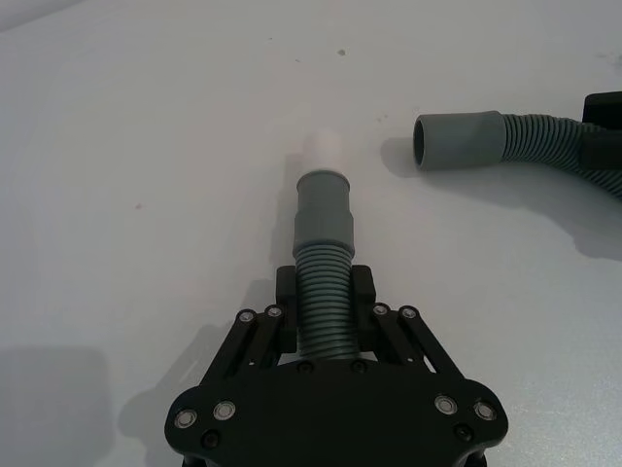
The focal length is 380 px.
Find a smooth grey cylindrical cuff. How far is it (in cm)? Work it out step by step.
Pixel: (323, 209)
Edge pixels: (297, 213), (351, 214)
Span in the image = sqrt((351 - 297)**2 + (214 - 213)**2) = 54 px
True span ~ 2.2 cm
Distance = focal length * true span / span in the image = 380 * 2.2 / 54 = 15.5 cm
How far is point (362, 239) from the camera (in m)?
0.155
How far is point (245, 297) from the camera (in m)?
0.137
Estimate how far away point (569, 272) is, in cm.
16.2
